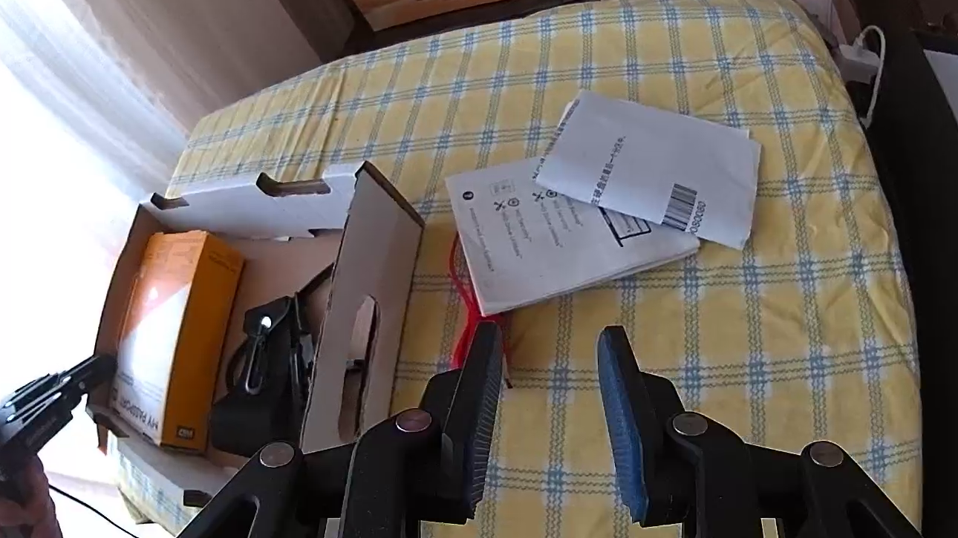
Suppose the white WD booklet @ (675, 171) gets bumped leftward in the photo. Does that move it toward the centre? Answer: Yes.
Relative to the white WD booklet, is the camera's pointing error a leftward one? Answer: Yes.
